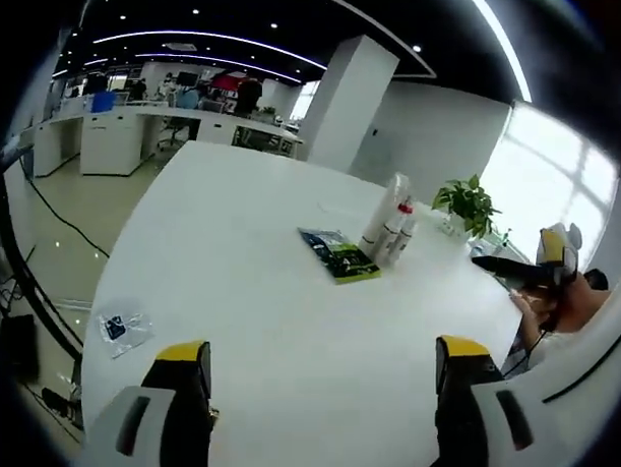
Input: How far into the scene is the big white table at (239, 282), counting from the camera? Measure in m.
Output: About 0.263m.
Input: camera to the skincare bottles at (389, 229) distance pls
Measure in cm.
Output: About 39.1cm.
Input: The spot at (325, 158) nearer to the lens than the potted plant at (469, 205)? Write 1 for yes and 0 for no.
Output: 0
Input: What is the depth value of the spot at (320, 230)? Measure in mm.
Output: About 463mm.
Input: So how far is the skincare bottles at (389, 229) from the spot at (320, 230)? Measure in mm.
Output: About 148mm.
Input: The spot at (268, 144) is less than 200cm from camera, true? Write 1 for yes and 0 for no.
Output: 0
